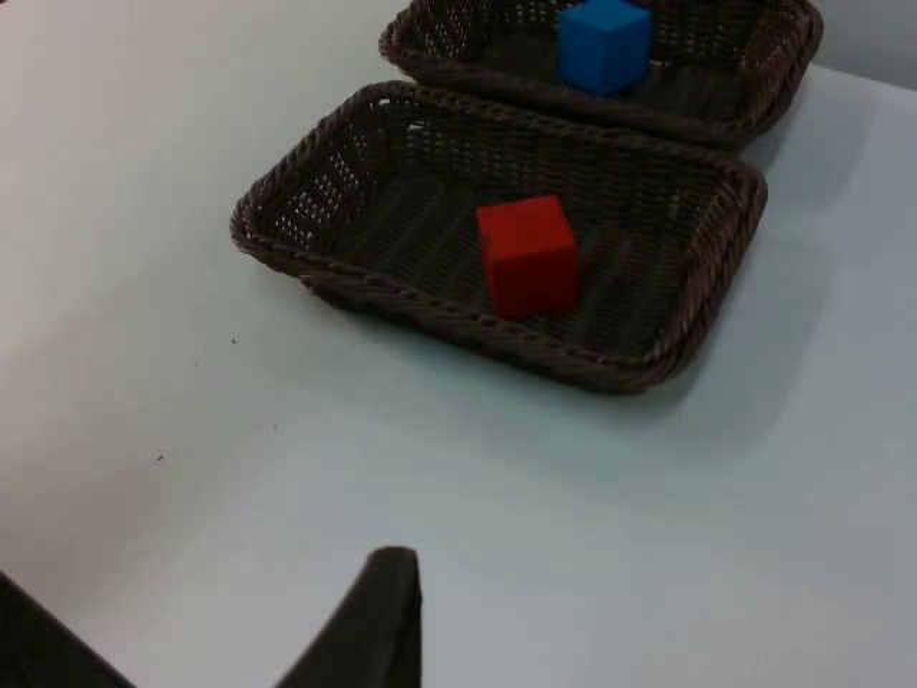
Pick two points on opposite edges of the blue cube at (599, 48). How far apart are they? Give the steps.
True size ≈ 6.7 cm
Edges: (559, 48), (649, 48)
Size in the image = 649 − 559 = 90 px
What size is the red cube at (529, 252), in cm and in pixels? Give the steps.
True size ≈ 6.7 cm
Edges: (520, 202), (540, 313)
Size in the image = √((540 − 520)² + (313 − 202)²) = 113 px
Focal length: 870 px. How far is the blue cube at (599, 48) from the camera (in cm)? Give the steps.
Depth = focal length × true size / size in the image = 870 × 6.7 / 90 = 64.8 cm
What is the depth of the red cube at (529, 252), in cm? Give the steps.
Depth = focal length × true size / size in the image = 870 × 6.7 / 113 = 51.6 cm
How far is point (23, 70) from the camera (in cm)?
79.7
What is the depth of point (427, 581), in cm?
43.1
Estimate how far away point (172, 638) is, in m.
0.421
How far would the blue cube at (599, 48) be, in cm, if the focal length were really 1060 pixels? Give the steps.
Depth = focal length × true size / size in the image = 1060 × 6.7 / 90 = 78.9 cm
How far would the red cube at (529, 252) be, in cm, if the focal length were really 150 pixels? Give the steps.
Depth = focal length × true size / size in the image = 150 × 6.7 / 113 = 8.9 cm
